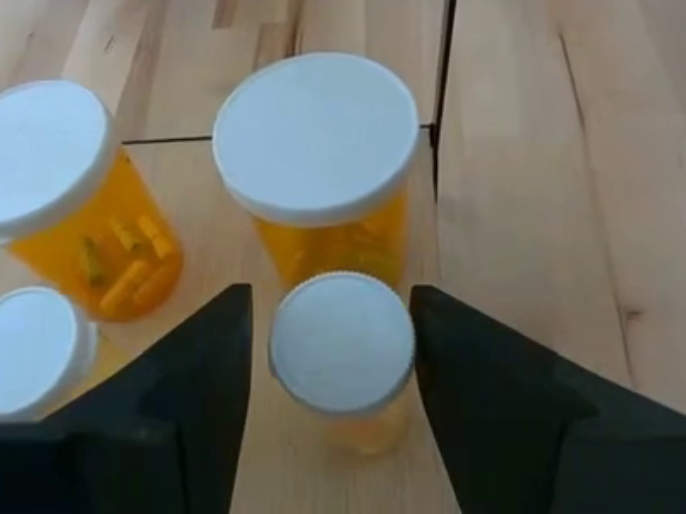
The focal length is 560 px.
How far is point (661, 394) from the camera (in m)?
0.177
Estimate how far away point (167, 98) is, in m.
0.291
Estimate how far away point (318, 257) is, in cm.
13.2
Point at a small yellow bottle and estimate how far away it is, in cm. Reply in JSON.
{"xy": [342, 346], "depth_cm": 9.8}
